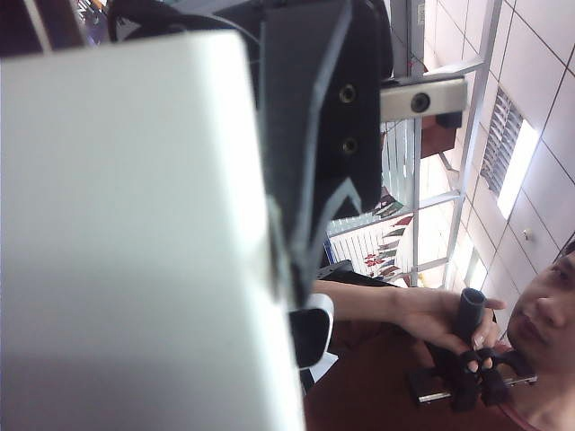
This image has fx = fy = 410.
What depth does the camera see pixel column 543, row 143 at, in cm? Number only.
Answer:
220.7
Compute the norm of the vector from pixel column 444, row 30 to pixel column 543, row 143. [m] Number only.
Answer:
1.118
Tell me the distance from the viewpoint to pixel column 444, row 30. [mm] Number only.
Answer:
2822
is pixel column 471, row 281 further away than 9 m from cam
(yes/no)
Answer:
No.
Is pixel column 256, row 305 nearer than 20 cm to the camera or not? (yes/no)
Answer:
Yes.
